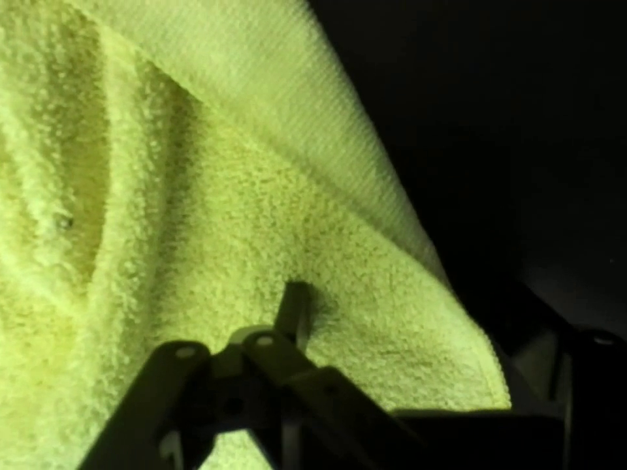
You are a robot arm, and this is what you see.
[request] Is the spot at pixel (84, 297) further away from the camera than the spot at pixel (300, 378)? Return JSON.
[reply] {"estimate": true}
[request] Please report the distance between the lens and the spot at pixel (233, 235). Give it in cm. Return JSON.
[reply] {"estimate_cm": 16}
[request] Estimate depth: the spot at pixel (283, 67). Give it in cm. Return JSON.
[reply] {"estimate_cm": 14}
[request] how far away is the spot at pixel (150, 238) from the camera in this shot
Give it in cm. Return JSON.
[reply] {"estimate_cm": 15}
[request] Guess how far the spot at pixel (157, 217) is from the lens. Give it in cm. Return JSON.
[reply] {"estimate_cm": 15}
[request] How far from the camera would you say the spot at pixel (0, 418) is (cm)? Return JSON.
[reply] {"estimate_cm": 17}
